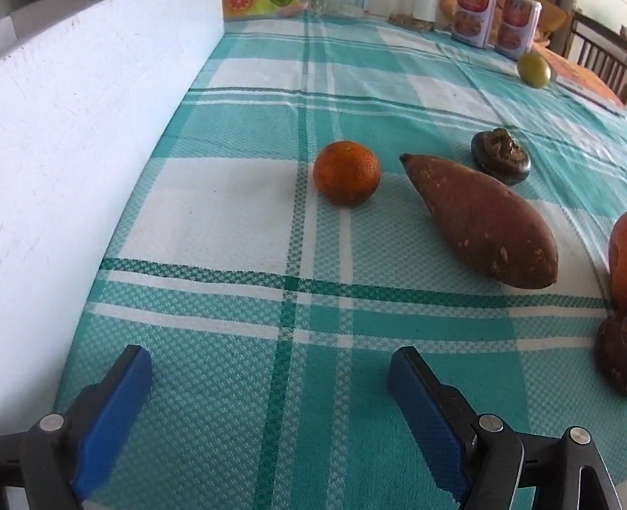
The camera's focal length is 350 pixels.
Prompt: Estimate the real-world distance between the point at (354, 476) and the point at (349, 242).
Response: 9.8 centimeters.

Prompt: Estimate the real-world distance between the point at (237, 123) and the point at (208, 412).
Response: 17.7 centimeters.

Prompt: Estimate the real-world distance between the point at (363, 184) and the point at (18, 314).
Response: 14.9 centimeters.

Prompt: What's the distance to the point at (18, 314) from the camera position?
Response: 7.7 centimeters.

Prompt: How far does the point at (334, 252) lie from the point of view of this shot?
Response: 15.3 centimeters.

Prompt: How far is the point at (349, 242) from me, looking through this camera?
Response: 15.7 centimeters.

